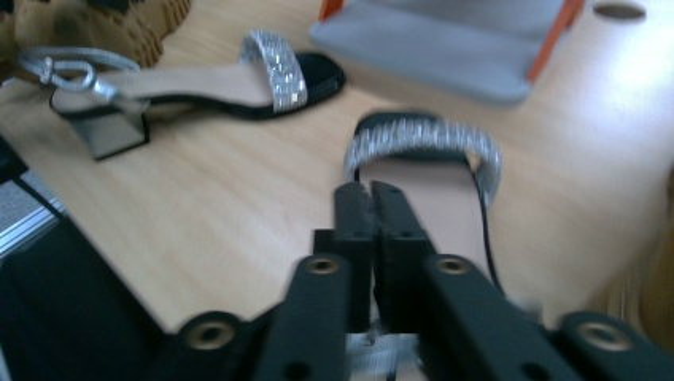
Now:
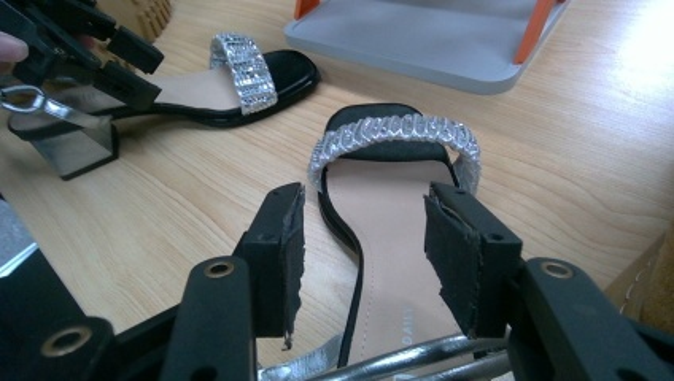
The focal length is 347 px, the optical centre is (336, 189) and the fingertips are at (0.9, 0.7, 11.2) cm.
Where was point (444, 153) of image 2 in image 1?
[465, 159]
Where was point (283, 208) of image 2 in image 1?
[356, 207]
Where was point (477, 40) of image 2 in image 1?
[492, 58]
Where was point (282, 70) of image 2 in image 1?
[311, 71]
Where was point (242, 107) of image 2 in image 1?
[274, 102]
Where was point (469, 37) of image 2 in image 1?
[485, 54]
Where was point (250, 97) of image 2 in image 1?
[284, 94]
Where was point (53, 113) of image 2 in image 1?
[99, 95]
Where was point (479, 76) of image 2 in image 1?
[493, 91]
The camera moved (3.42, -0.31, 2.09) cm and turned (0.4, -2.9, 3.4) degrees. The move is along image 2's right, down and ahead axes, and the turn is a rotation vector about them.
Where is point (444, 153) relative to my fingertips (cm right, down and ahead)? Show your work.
Same point in image 1: (465, 159)
Lens distortion: small
With the camera's turn undone = (465, 159) rotated by (-0.4, 2.9, -3.4) degrees = (483, 153)
Shift in x = 483 - 444 = 39 px
Pixels from centre = 483 - 336 = 147 px
Depth = (focal length * move right - pixels from centre * move ahead) / shift = (347 * 3.42 - 147 * 2.09) / 39 = (1186.74 - 307.23) / 39 = 879.51 / 39 = 22.6 cm
Right of the camera = (x - centre x) * depth / focal length = (444 - 336) * 22.6 / 347 = 7.0 cm
Down from the camera = (y - centre y) * depth / focal length = (153 - 189) * 22.6 / 347 = -2.3 cm
From the fingertips = (right, down, depth) - fingertips = (7.0, -2.3, 22.6) - (0.9, 0.7, 11.2) = (6.1, -3.0, 11.4) cm
If I closed now, would that point be between the fingertips? no
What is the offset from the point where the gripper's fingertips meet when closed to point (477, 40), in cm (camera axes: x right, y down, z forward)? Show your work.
Same point in image 1: (492, 58)
Lens distortion: small
With the camera's turn undone = (492, 58) rotated by (-0.4, 2.9, -3.4) degrees = (505, 48)
Shift in x = 505 - 477 = 28 px
Pixels from centre = 505 - 336 = 169 px
Depth = (focal length * move right - pixels from centre * move ahead) / shift = (347 * 3.42 - 169 * 2.09) / 28 = (1186.74 - 353.21) / 28 = 833.53 / 28 = 29.8 cm
Right of the camera ≈ 12.3 cm
Down from the camera ≈ -13.0 cm
From the fingertips = (right, down, depth) - fingertips = (12.3, -13.0, 29.8) - (0.9, 0.7, 11.2) = (11.4, -13.7, 18.6) cm
If I closed now, would that point be between the fingertips? no
